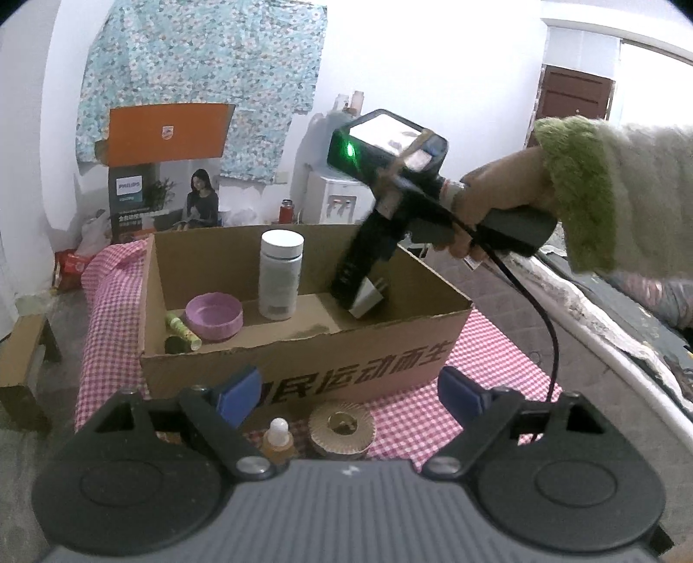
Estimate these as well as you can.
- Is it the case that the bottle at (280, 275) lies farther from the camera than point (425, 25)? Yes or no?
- No
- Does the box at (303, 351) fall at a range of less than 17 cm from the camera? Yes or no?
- No
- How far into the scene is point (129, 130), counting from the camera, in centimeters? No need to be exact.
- 78 cm
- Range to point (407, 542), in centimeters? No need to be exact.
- 4 cm
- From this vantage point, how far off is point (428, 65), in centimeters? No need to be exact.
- 182 cm
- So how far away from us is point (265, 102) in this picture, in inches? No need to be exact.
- 61 in
